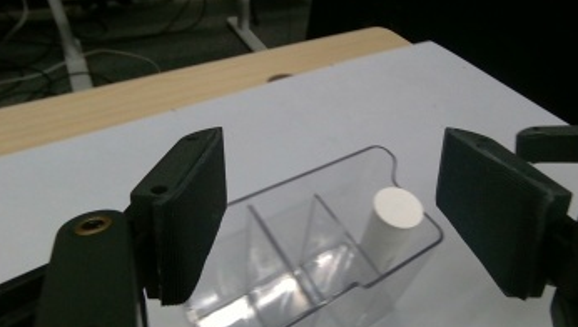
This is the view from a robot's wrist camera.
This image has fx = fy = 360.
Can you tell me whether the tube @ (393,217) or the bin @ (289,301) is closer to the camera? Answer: The tube.
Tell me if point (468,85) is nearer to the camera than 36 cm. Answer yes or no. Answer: No.
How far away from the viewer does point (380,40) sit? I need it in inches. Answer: 21.8 in.
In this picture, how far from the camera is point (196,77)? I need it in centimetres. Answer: 44.5 cm.
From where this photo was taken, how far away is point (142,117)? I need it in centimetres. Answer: 38.5 cm.
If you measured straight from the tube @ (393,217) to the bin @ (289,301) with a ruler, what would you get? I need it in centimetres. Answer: 10.0 cm.
